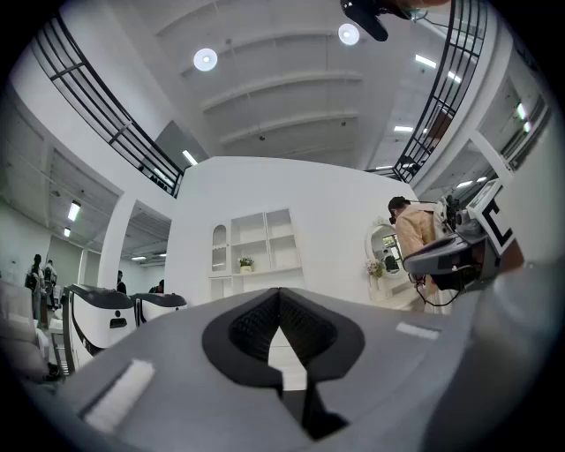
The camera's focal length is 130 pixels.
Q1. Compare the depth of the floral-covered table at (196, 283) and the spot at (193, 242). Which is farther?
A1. I'd need a view that shows the floral-covered table, and this one doesn't.

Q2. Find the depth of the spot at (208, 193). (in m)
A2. around 2.10 m

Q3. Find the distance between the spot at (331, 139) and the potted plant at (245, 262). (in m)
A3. around 5.58 m

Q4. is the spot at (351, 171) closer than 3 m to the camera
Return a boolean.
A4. true

